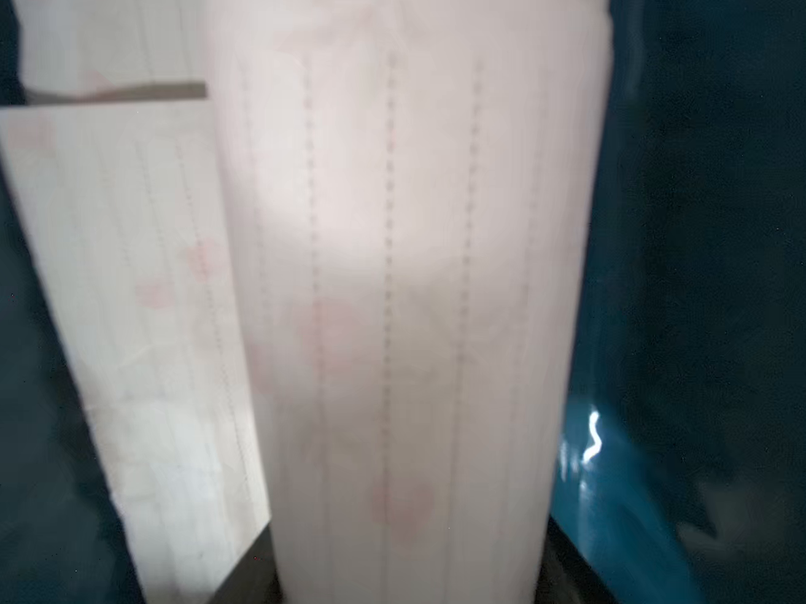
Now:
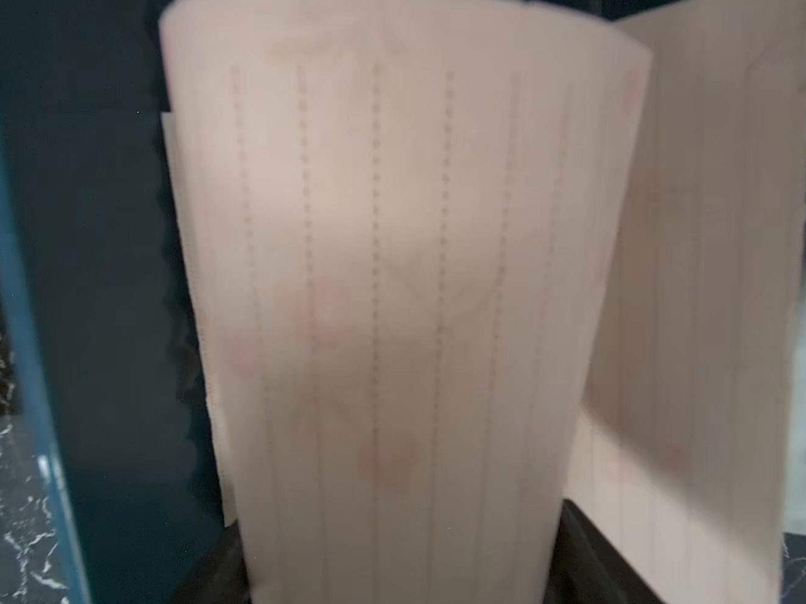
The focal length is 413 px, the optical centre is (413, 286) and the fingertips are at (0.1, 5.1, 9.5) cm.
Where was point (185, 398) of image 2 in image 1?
[86, 493]
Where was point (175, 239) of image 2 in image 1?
[37, 291]
